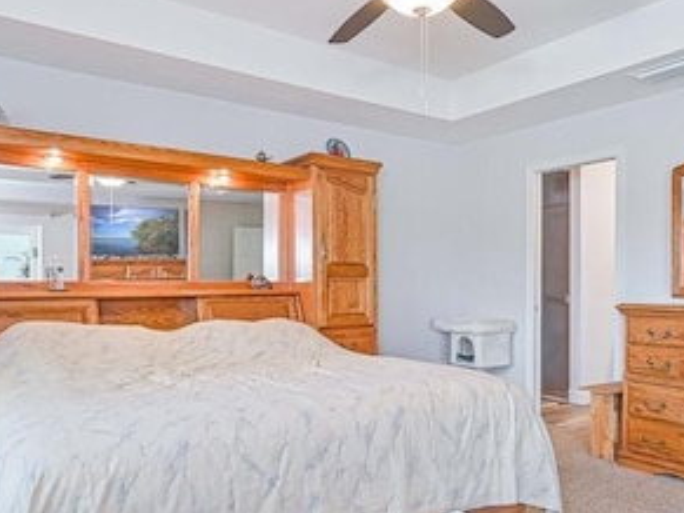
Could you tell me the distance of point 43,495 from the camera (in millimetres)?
1652

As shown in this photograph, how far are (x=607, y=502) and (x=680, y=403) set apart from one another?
82 cm

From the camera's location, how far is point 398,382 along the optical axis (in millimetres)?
2545

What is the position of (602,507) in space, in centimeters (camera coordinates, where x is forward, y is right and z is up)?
(317, 138, -132)

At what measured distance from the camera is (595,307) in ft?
19.9

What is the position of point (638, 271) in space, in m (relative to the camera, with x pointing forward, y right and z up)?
(4.34, 2.13, -0.11)

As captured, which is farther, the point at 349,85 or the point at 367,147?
the point at 367,147

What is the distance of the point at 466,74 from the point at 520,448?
315 cm

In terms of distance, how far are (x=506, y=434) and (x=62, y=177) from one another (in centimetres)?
300

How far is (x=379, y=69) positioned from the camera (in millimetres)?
4613

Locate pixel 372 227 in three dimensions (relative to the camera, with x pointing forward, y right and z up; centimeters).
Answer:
(467, 25, 21)

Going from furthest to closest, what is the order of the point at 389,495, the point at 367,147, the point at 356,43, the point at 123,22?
the point at 367,147 > the point at 356,43 > the point at 123,22 > the point at 389,495

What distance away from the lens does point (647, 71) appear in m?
3.70

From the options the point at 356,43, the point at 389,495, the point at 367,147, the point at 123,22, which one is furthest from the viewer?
the point at 367,147

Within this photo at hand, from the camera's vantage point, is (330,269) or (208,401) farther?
(330,269)

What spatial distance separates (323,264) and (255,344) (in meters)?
0.97

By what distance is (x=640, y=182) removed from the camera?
432 cm

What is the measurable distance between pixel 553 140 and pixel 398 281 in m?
1.72

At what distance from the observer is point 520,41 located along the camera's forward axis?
162 inches

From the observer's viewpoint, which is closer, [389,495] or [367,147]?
[389,495]

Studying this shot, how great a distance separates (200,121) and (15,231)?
1.37 meters

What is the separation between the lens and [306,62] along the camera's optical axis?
427 centimetres

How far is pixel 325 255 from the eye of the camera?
173 inches
